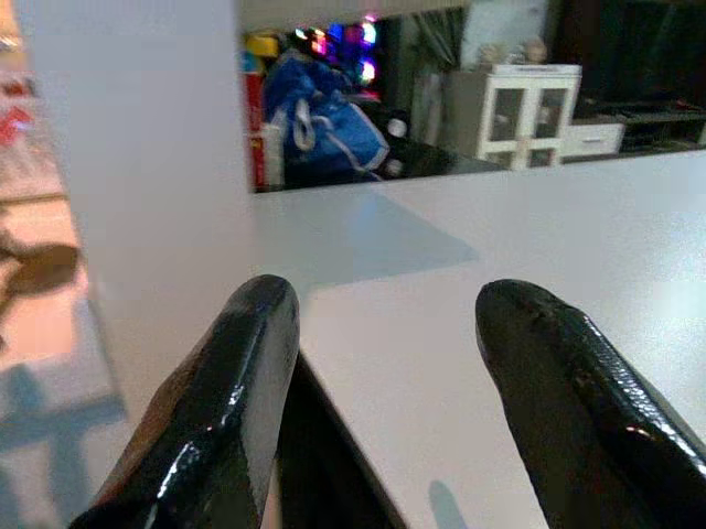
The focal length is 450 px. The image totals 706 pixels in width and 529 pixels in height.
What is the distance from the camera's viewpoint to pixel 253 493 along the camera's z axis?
0.069 meters

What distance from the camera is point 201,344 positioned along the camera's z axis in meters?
0.072

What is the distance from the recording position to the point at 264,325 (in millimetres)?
76

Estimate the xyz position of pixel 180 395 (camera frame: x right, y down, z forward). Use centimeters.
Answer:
(-2.4, 1.9, 6.3)

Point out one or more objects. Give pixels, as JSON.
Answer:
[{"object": "matte table", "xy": [528, 266]}]

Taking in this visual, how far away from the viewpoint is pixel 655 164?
1.038 meters

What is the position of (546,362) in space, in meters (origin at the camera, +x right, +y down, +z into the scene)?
(0.032, 0.017, 0.073)

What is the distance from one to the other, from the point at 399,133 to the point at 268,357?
1154 mm

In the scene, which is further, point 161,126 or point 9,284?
point 9,284

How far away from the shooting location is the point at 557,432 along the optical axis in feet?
0.230

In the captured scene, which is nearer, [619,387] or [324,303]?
[619,387]

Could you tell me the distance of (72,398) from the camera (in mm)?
264

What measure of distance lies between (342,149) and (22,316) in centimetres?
71.6

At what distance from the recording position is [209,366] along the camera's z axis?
6.7 centimetres

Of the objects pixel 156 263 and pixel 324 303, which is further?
pixel 324 303

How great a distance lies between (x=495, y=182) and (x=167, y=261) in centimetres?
76.4

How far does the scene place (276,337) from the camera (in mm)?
81

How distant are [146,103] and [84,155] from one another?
0.040 m
